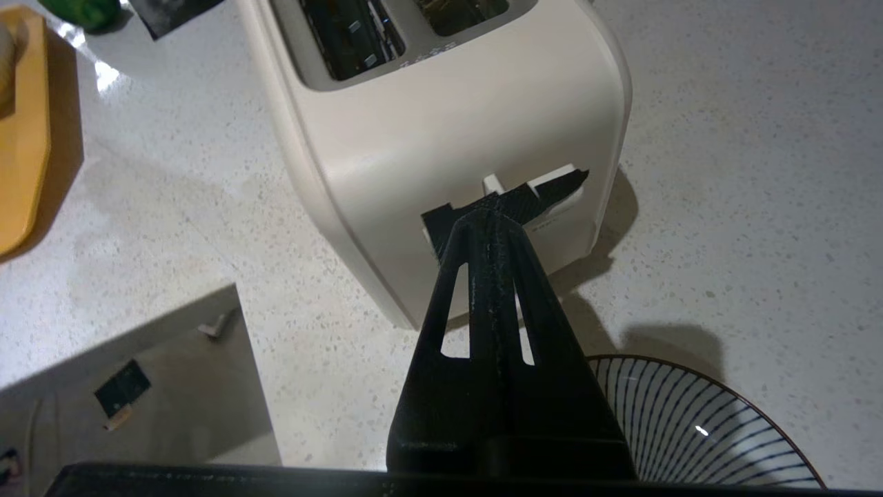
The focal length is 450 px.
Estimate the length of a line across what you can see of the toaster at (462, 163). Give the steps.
Real span ≈ 13.0 cm
Edge pixels: (286, 163), (617, 163)
Apparent span = 617 - 286 = 331 px
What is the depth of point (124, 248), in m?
0.342
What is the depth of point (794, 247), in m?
0.281
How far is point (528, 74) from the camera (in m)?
0.150
